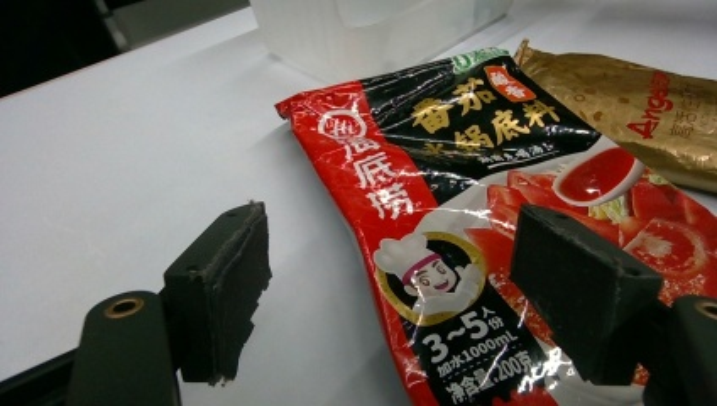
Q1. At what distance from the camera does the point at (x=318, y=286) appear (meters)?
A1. about 0.162 m

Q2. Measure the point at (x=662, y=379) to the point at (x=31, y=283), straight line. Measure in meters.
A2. about 0.235 m

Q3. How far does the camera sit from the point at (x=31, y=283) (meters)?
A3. about 0.173 m

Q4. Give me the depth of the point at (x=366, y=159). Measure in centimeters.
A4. about 17.5 cm

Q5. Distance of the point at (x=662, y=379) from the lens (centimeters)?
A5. about 6.2 cm

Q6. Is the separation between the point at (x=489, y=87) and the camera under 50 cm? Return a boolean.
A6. true

